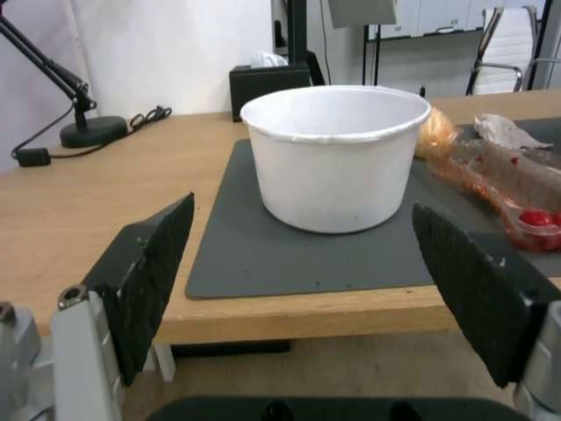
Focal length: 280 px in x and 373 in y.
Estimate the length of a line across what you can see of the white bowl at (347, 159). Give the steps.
Real size ≈ 17.6 cm
Edges: (253, 159), (412, 159)
Size in the image = 412 − 253 = 159 px
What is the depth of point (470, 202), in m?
0.35
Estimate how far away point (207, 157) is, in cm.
54.8
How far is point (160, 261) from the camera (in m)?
0.10
